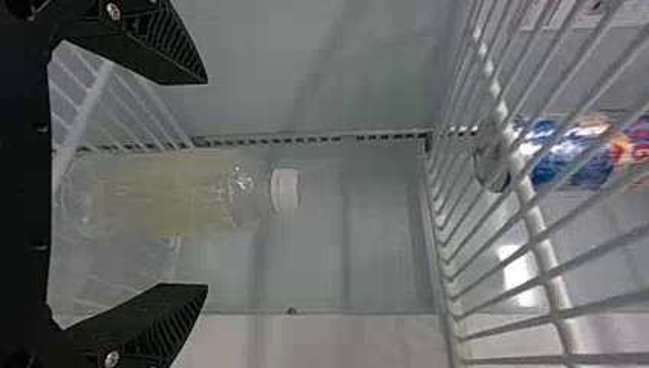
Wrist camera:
Say the depth of point <210, 258>.
(a) 366 mm
(b) 546 mm

(a) 366 mm

Say the depth of point <410, 105>.
(a) 1485 mm
(b) 709 mm
(c) 3110 mm
(d) 338 mm

(d) 338 mm

Say the depth of point <548, 212>.
(a) 1157 mm
(b) 369 mm
(c) 653 mm

(b) 369 mm

Say the depth of point <319, 66>.
(a) 297 mm
(b) 195 mm
(c) 128 mm

(a) 297 mm

Say the depth of point <596, 287>.
(a) 679 mm
(b) 331 mm

(b) 331 mm

